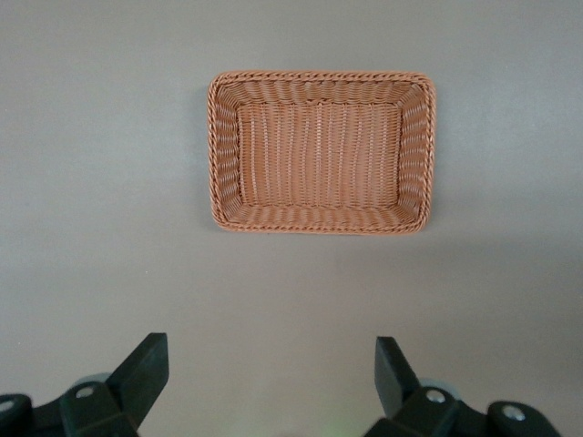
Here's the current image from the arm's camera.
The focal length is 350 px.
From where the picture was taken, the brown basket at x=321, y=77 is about 0.530 m away.
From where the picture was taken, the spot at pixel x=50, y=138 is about 0.618 m away.
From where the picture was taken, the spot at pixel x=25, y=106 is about 0.611 m away.
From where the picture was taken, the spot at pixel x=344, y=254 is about 0.630 m away.
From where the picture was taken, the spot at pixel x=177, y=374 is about 0.679 m away.
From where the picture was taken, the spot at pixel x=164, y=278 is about 0.650 m away.
